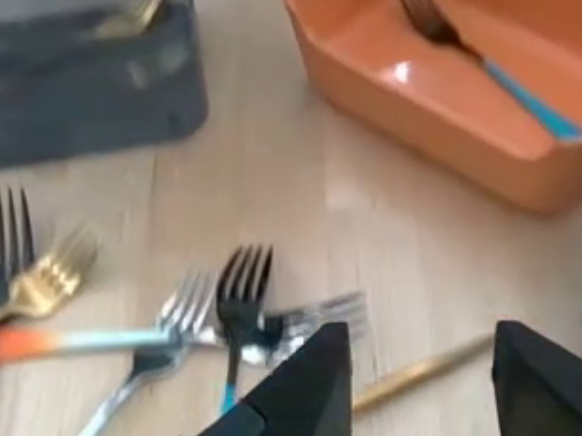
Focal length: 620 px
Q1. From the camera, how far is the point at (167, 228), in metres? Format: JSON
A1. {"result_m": 0.331}

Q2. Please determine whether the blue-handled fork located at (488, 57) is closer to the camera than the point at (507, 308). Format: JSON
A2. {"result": false}

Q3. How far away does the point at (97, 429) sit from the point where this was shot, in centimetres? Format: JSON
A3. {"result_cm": 27.3}

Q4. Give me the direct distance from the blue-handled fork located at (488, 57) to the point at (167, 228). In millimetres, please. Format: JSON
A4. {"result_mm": 215}

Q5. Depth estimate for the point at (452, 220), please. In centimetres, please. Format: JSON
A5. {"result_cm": 31.8}

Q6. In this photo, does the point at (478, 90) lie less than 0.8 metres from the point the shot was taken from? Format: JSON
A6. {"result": true}

